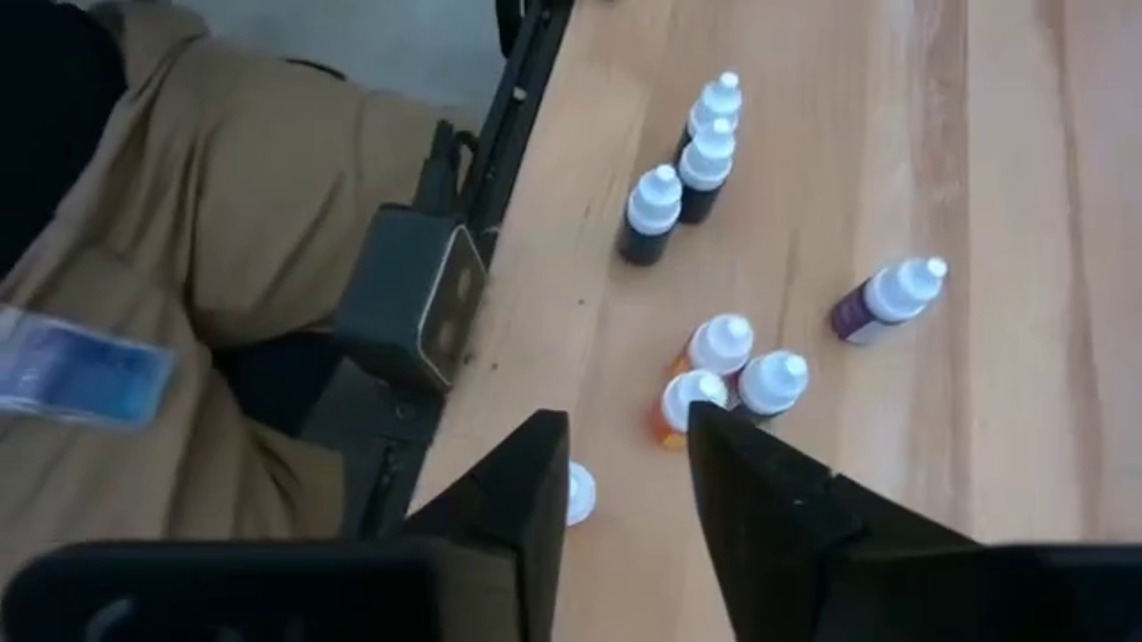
From the viewpoint of someone looking back toward the camera, is the orange bottle near (696, 386) left of the white-capped bottle near (902, 288)? Format: JSON Answer: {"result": "no"}
Moving your eyes downward from the top of the picture, which do you hit first: the white-capped bottle near (902, 288) or the orange bottle near (696, 386)? Format: JSON Answer: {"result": "the white-capped bottle"}
Sweeping your gaze down the frame from its upper edge, which would you notice first, the orange bottle near (696, 386) or the white-capped bottle near (902, 288)? Format: JSON Answer: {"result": "the white-capped bottle"}
Suppose the white-capped bottle near (902, 288) gets bumped leftward in the photo. Does that move it toward the centre? Format: JSON Answer: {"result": "yes"}
